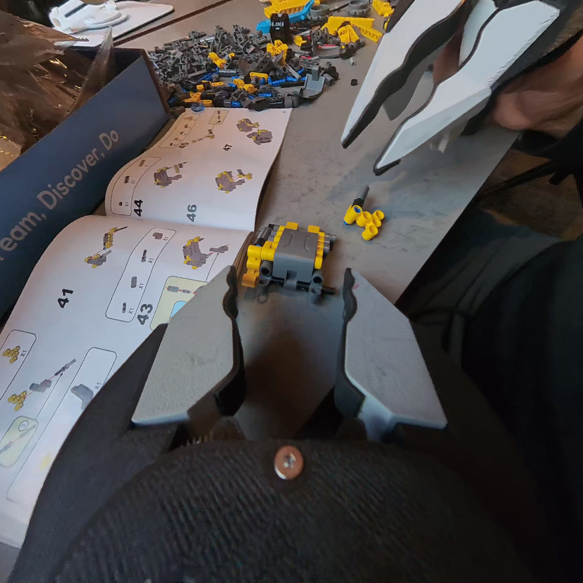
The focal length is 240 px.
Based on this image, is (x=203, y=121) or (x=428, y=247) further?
(x=203, y=121)

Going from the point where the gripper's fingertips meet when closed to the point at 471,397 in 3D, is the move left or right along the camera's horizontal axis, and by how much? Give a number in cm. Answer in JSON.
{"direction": "right", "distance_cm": 4.9}

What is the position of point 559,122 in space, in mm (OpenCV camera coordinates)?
(203, -128, 185)

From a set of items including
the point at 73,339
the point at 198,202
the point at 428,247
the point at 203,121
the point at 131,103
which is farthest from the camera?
the point at 203,121

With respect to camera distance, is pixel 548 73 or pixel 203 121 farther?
pixel 203 121

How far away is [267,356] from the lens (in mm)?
140

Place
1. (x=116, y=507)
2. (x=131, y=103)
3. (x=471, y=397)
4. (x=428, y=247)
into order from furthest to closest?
(x=131, y=103), (x=428, y=247), (x=471, y=397), (x=116, y=507)

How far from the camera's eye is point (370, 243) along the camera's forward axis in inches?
6.86

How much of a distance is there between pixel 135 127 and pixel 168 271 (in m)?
0.177

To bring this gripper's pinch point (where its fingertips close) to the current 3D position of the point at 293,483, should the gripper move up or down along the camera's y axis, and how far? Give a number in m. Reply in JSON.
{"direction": "down", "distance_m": 0.052}

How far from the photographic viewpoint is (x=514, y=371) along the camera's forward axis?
0.166 meters

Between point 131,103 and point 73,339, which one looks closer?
point 73,339

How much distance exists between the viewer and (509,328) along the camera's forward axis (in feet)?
0.615

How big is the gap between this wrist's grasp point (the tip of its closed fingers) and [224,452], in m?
0.113

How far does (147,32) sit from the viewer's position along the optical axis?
0.425 meters

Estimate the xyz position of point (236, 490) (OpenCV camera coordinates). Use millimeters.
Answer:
(-10, 37, 46)

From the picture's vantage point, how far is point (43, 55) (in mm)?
178

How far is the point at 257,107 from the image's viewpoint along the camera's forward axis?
26.7 centimetres

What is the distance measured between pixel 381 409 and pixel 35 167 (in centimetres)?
24.3

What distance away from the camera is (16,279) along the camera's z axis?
16.2 cm

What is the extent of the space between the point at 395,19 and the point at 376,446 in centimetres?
22.2

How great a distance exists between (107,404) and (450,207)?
0.228 m

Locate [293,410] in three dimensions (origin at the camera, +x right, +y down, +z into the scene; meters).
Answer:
(0.001, 0.061, 0.126)

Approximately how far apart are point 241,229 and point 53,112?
0.198 meters

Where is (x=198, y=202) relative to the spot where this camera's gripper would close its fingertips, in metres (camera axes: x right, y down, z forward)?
(-0.072, -0.054, 0.037)

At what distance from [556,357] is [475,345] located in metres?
0.071

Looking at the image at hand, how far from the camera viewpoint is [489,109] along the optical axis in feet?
0.665
